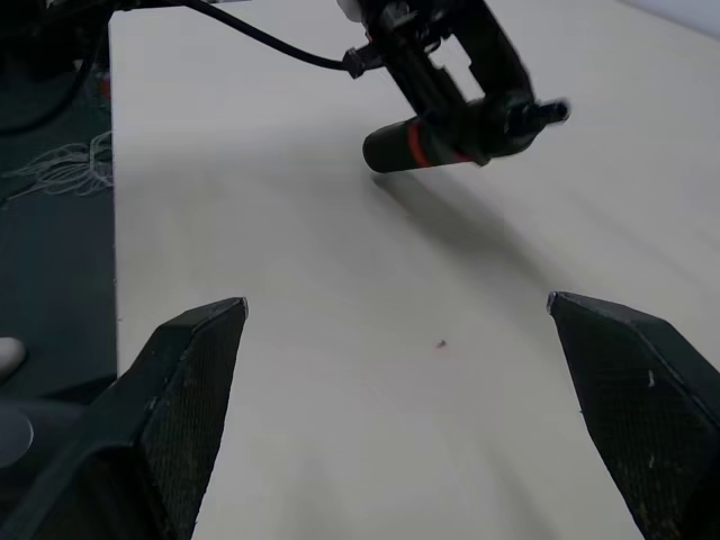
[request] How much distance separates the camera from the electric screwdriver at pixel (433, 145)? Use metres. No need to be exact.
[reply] Roughly 0.26 m from the viewpoint.
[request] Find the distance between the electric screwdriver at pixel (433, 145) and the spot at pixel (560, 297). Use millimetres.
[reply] My estimate is 177 mm.
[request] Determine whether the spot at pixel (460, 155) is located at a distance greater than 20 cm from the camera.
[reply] Yes.
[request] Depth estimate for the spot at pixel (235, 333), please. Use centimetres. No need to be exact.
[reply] I'd estimate 9 cm.
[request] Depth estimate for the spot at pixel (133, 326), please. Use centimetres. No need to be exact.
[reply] It's 25 cm away.
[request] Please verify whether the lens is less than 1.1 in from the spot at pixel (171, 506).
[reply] No.
